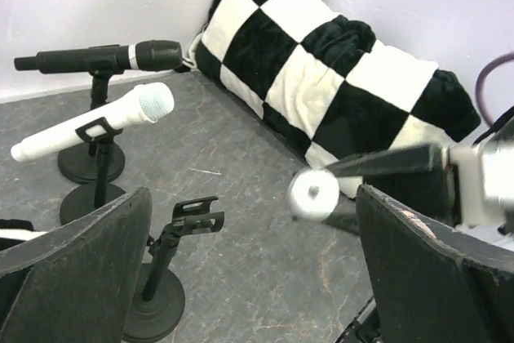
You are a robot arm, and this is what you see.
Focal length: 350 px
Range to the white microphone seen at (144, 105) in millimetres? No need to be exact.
419
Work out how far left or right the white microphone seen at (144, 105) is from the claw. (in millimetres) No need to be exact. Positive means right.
-131
